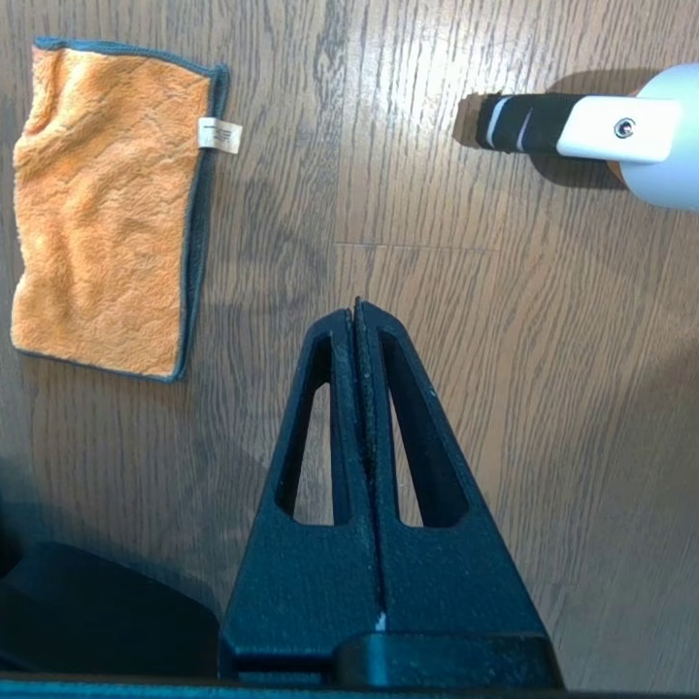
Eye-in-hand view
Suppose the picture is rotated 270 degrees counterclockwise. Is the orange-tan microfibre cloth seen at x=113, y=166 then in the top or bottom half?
top

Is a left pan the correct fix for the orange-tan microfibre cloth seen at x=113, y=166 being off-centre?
yes

